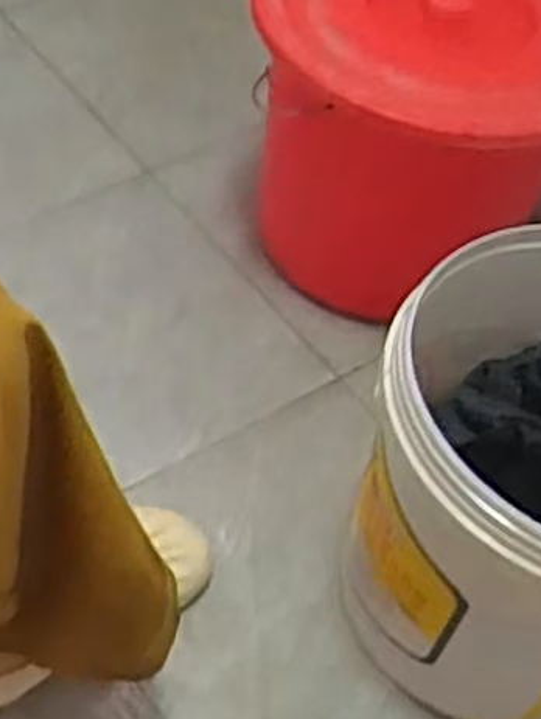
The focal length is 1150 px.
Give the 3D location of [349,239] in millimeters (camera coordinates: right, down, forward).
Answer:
(71, -109, 1063)

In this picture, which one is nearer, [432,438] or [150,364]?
[432,438]

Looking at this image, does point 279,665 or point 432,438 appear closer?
point 432,438

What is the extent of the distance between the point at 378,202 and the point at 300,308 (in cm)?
15.3

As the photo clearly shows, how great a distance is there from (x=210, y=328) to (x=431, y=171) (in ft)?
0.888

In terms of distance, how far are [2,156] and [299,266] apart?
0.399m

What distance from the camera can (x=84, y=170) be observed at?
1262 millimetres

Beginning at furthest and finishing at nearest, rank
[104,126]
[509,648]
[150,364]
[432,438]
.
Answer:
[104,126], [150,364], [509,648], [432,438]

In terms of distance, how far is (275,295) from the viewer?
1.125 meters

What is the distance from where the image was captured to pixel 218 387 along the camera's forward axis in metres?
1.045

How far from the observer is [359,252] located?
1.066 meters

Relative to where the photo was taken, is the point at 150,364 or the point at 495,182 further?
the point at 150,364

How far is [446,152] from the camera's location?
0.939 meters

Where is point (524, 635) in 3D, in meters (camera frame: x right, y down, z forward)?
(0.157, 0.172, 0.723)

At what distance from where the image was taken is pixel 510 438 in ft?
2.682

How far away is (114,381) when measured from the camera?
3.371ft

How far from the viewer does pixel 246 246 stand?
115.4cm

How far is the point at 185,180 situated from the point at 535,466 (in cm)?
57.0

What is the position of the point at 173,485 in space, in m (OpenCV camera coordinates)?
(-0.080, 0.104, 0.941)

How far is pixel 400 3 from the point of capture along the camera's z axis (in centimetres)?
108.6

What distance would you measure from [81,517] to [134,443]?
1.384ft

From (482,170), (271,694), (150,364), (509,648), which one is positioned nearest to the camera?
(509,648)

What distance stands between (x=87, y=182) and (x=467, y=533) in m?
0.726
